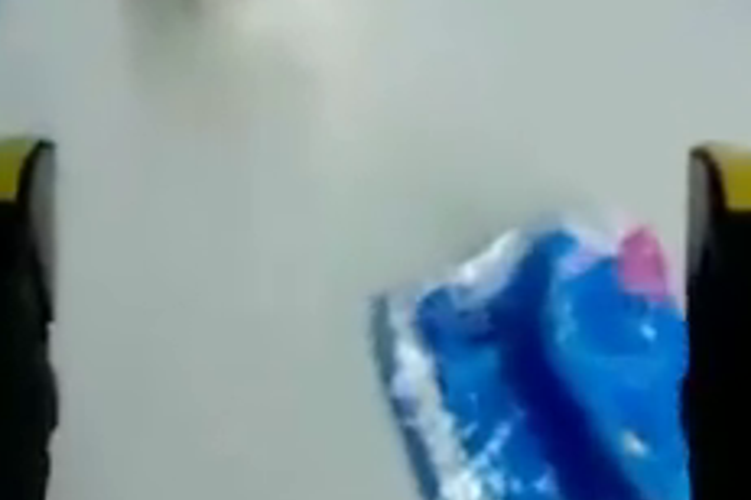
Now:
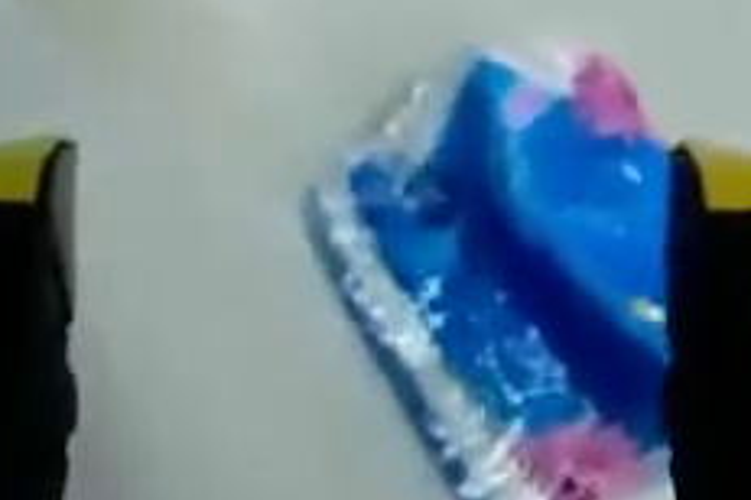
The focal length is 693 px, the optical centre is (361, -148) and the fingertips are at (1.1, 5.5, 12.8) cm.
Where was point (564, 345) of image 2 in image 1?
[566, 465]
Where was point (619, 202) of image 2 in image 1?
[640, 353]
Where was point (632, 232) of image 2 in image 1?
[642, 383]
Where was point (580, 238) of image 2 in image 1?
[604, 384]
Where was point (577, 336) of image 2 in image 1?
[580, 459]
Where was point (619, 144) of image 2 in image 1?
[644, 305]
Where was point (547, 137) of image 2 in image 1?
[592, 293]
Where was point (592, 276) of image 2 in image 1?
[607, 414]
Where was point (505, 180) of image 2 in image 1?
[553, 331]
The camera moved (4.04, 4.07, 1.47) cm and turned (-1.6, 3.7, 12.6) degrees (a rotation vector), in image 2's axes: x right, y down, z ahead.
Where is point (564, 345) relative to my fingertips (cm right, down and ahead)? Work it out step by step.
Same point in image 1: (566, 465)
Lens distortion: too large to triangulate
Estimated depth ≈ 13.8 cm
Right of the camera ≈ 5.2 cm
Down from the camera ≈ 12.6 cm
From the fingertips = (right, down, depth) - fingertips = (5.2, 12.6, 13.8) - (1.1, 5.5, 12.8) = (4.1, 7.1, 1.0) cm
Would the fingertips close on that exact spot? no
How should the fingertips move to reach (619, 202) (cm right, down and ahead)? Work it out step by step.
Same point in image 1: (640, 353)
Lens distortion: too large to triangulate
Estimated depth ≈ 16.1 cm
Right of the camera ≈ 7.0 cm
Down from the camera ≈ 9.5 cm
From the fingertips = (right, down, depth) - fingertips = (7.0, 9.5, 16.1) - (1.1, 5.5, 12.8) = (5.9, 4.0, 3.3) cm
Would the fingertips close on that exact spot? no
